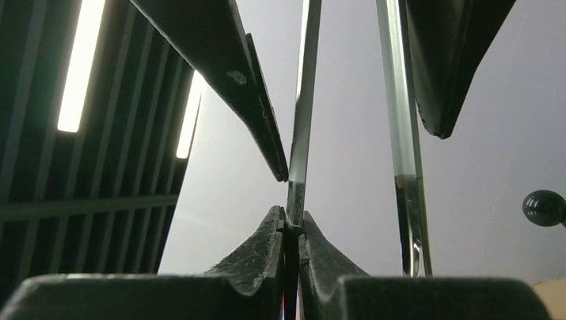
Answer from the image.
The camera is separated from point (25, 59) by 92 in.
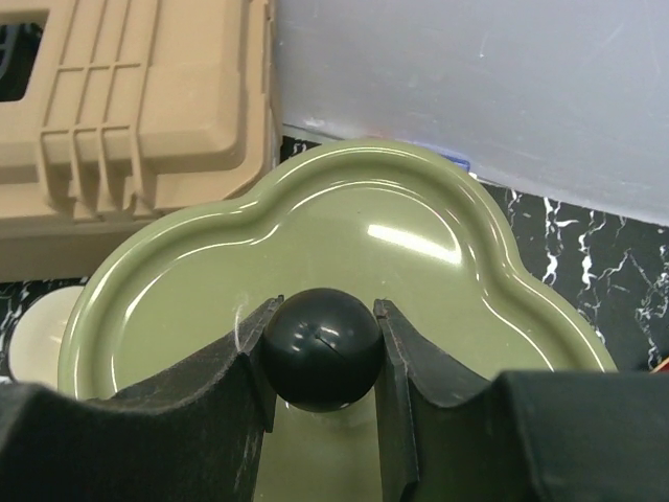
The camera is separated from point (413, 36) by 15 in.
